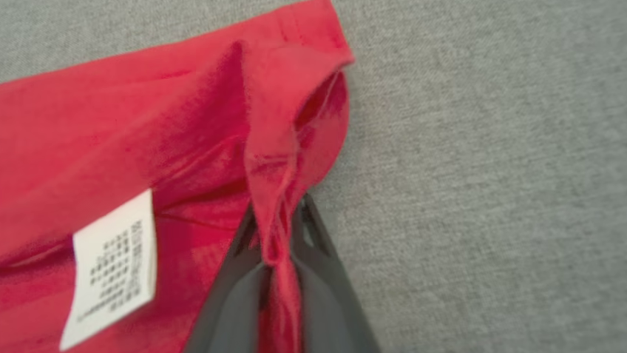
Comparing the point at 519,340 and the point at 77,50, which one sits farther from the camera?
the point at 77,50

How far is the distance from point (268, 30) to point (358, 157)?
56mm

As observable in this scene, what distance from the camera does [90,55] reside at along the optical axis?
13.7cm

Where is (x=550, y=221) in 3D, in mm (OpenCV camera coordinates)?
(60, 11, 100)

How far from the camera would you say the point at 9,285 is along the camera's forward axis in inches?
3.93

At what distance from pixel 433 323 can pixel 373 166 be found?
43 millimetres

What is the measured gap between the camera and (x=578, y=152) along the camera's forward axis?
106 mm

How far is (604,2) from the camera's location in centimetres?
12.6

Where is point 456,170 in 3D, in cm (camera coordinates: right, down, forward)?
(3.9, -0.2, 10.6)

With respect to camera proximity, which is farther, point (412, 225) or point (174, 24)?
point (174, 24)

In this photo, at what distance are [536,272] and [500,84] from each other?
0.180ft

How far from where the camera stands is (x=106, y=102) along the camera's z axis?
4.67 inches

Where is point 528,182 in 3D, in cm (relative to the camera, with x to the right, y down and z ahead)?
(5.6, 0.2, 10.4)

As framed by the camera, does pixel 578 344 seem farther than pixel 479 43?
No

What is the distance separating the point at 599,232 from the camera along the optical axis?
98 mm

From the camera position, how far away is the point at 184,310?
0.09m

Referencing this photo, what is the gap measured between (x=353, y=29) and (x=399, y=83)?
28 millimetres

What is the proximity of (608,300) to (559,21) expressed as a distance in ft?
0.28

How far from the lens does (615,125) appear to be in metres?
0.11

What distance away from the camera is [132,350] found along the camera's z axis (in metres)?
0.09

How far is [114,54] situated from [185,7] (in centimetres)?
3.5
